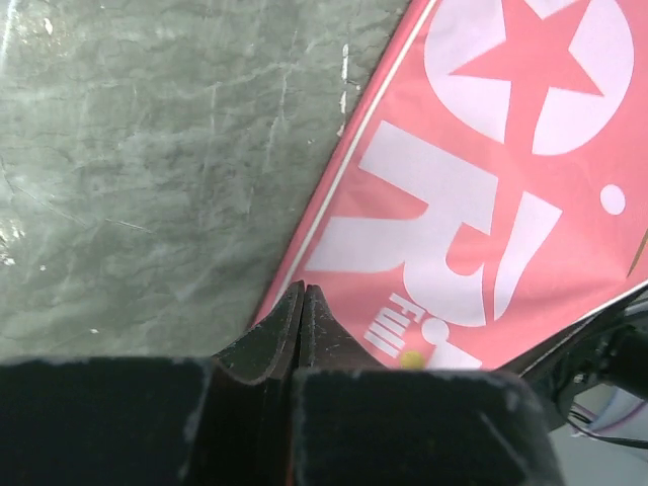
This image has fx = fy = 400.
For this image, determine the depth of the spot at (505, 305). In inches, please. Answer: roughly 7.7in
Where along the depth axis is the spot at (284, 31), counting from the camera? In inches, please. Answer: roughly 7.1in
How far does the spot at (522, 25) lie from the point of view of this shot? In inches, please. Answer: roughly 7.4in
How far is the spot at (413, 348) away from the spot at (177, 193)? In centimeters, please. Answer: roughly 13.3cm
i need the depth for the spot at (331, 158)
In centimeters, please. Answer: roughly 21.0cm
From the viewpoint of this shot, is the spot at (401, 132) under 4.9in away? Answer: no
